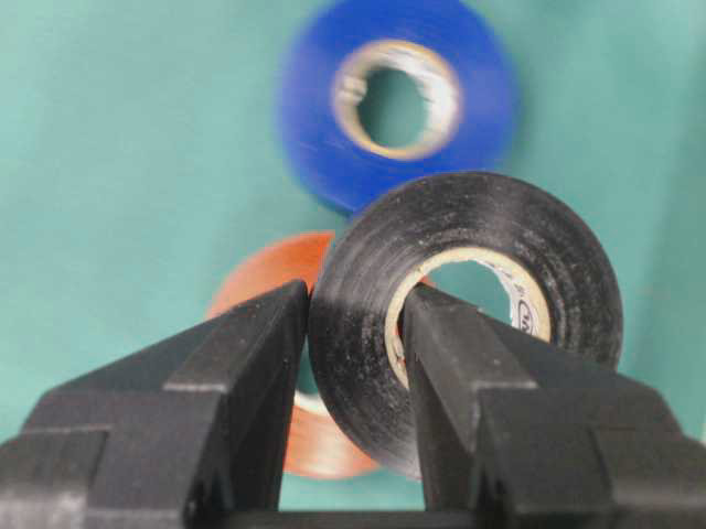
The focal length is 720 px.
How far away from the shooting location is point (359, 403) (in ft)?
0.461

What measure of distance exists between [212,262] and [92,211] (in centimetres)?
4.0

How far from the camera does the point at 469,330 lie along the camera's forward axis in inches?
4.43

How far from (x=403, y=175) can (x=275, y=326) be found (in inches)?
4.16

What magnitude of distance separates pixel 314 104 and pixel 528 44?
0.083 meters

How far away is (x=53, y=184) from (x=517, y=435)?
0.184 m

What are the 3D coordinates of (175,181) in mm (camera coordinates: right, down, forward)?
(-54, -30, 226)

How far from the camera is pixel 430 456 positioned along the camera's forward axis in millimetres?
126

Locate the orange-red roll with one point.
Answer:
[277, 277]

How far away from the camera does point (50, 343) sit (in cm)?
22.0

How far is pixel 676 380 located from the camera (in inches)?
9.87

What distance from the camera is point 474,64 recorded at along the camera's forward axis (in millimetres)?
221

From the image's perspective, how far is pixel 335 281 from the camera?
5.46 inches

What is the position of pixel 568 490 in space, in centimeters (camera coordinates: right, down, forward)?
(2.4, 2.3, 7.7)

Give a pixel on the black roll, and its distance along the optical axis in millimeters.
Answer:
[502, 215], 139 millimeters

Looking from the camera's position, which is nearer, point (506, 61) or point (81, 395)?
point (81, 395)

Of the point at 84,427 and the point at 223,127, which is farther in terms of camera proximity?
the point at 223,127

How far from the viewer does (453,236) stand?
0.138 m

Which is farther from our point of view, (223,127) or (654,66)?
(654,66)
